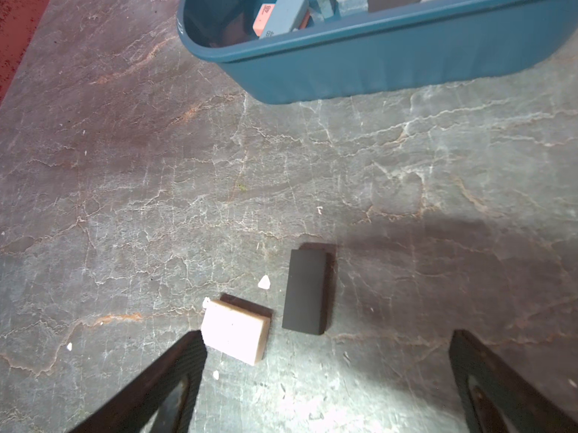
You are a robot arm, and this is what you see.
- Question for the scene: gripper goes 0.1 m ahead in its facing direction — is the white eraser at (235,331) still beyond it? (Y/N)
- N
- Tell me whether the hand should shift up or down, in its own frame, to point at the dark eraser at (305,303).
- Down
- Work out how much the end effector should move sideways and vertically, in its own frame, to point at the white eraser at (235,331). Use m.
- Left: 0.06 m, then down: 0.05 m
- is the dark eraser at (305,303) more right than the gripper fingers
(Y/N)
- N
